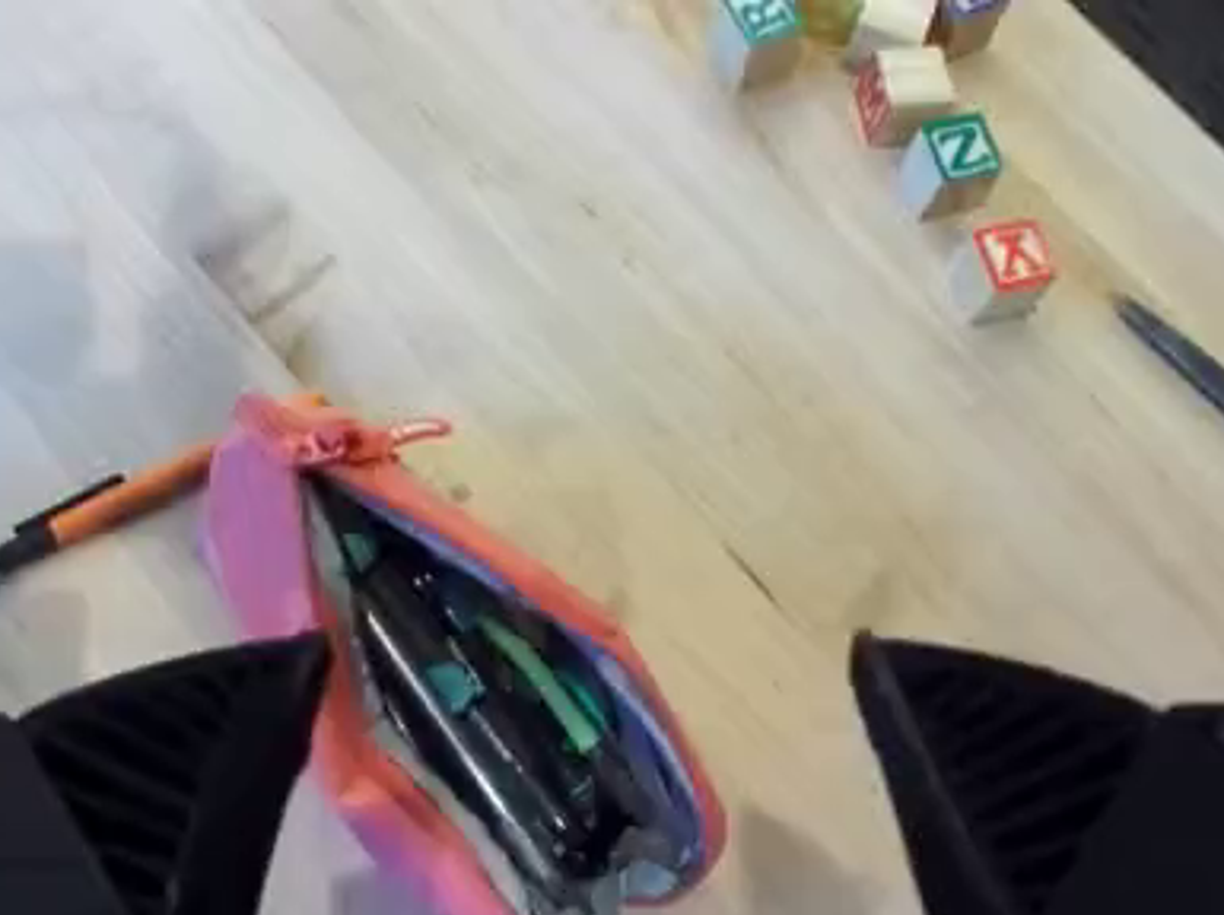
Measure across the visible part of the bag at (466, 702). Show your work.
Actual size ≈ 21.1 cm
Endpoints: (252, 396), (614, 914)
Apparent size = √((614 − 252)² + (914 − 396)²) = 632 px
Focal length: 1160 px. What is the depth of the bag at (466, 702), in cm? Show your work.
Distance = focal length × actual size / apparent size = 1160 × 21.1 / 632 = 38.7 cm
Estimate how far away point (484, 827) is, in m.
0.388
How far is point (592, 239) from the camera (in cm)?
50.1
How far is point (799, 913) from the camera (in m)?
0.429
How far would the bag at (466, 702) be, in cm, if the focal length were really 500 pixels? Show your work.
Distance = focal length × actual size / apparent size = 500 × 21.1 / 632 = 16.7 cm
